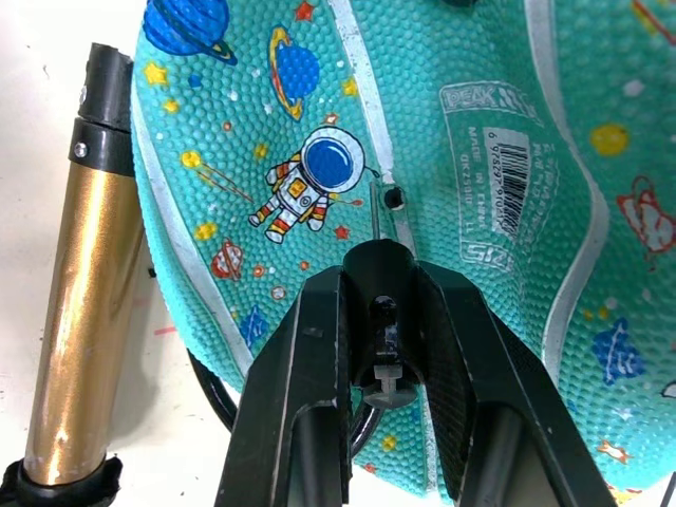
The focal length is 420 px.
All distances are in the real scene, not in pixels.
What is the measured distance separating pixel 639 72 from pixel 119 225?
155 mm

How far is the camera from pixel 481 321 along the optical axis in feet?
0.235

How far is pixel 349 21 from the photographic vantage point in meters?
0.102

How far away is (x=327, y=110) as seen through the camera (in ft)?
0.376

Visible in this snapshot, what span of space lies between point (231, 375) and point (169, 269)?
3.4 cm

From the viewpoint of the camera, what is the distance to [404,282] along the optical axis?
9.2cm

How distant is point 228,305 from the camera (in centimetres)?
11.3

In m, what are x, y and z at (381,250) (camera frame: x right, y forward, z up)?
(0.010, 0.100, 0.000)

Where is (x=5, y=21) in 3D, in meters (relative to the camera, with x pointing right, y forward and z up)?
(-0.108, 0.132, 0.074)

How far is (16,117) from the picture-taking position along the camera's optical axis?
0.467ft

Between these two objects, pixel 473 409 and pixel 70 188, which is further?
pixel 70 188

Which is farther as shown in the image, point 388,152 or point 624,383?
point 388,152

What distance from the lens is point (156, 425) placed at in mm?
204

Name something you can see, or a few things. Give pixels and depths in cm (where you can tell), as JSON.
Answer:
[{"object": "white label", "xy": [506, 175], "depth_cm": 10.5}, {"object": "ball", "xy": [444, 201], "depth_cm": 11.9}, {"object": "needle", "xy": [374, 212]}]

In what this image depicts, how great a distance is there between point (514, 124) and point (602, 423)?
0.069 meters

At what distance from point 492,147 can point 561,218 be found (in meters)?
0.026

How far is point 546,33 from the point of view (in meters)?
0.075

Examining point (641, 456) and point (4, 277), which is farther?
point (4, 277)
